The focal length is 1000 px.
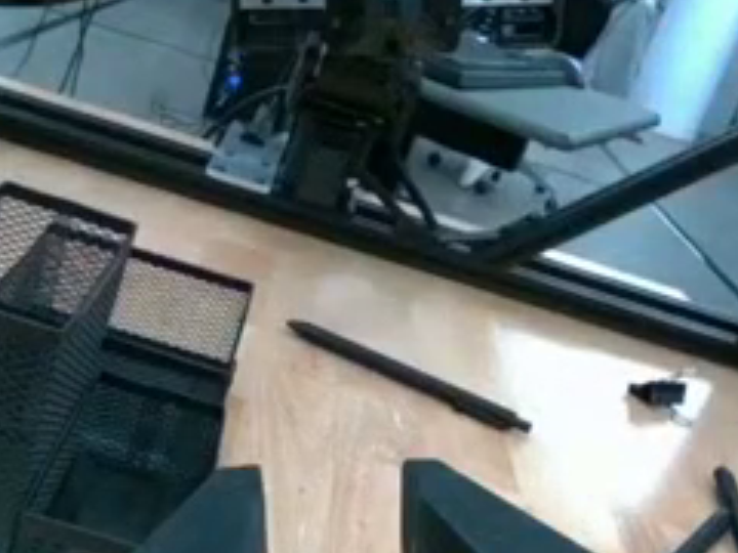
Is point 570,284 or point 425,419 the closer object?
point 425,419

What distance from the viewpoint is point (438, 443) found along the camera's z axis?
511mm

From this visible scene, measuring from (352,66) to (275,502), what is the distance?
39.2 centimetres

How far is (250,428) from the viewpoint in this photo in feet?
1.506

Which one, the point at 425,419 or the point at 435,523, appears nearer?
the point at 435,523

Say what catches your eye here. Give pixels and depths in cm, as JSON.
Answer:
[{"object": "organizer", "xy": [47, 422], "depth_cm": 27.7}]

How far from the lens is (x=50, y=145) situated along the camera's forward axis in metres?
0.732

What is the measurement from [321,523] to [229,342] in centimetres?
11.4

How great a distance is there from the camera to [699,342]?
31.27 inches

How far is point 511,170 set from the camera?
122.9 cm

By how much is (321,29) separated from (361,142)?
6.96 inches

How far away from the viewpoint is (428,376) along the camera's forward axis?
572mm

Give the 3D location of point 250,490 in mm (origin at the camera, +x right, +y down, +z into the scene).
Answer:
(-12, 21, 96)

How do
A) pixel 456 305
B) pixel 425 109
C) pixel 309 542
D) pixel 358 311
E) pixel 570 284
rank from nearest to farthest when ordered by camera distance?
pixel 309 542
pixel 358 311
pixel 456 305
pixel 570 284
pixel 425 109

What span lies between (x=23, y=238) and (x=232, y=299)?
5.30 inches

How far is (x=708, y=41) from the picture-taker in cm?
443.0

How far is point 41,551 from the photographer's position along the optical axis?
29.3 cm

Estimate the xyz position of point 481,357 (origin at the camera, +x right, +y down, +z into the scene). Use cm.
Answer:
(6.8, 5.2, 64.0)
